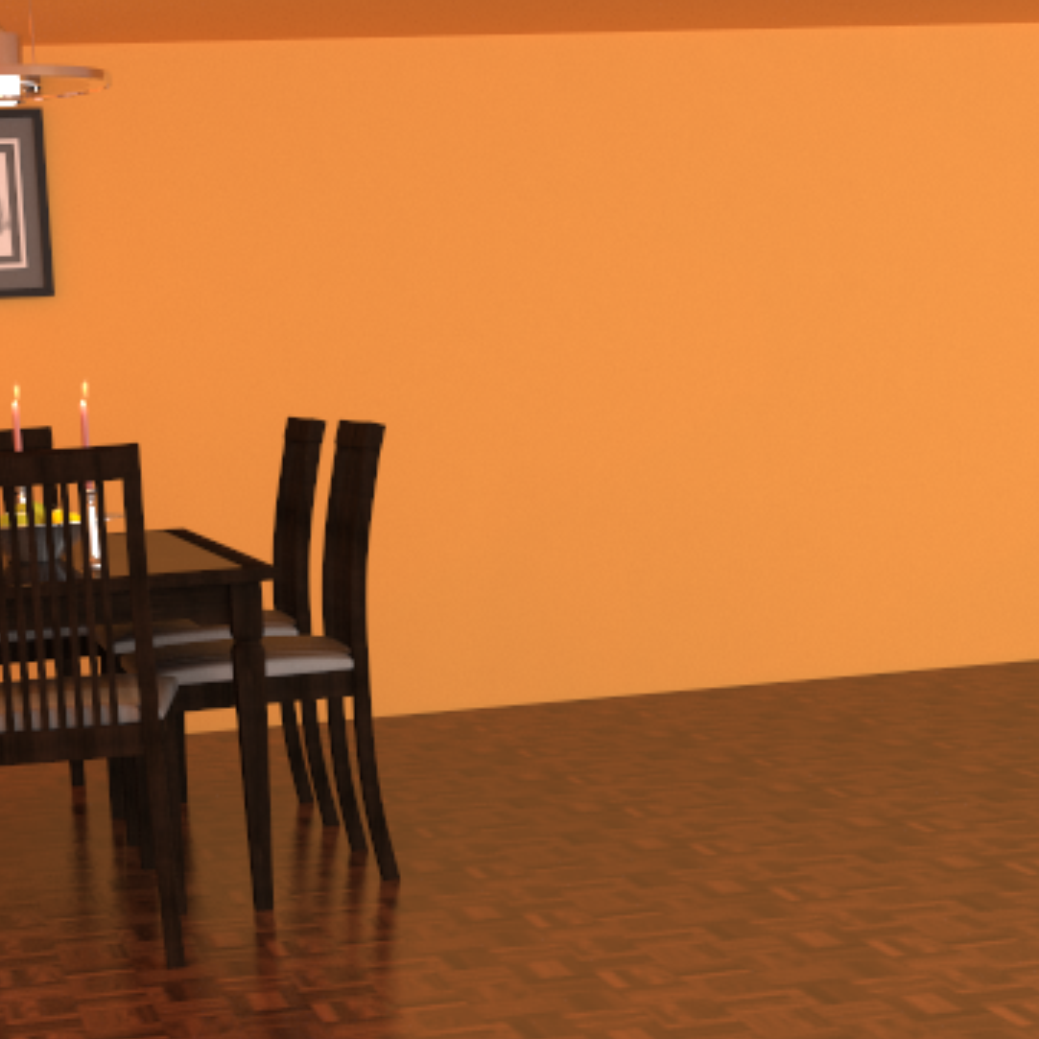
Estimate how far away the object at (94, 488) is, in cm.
442.3
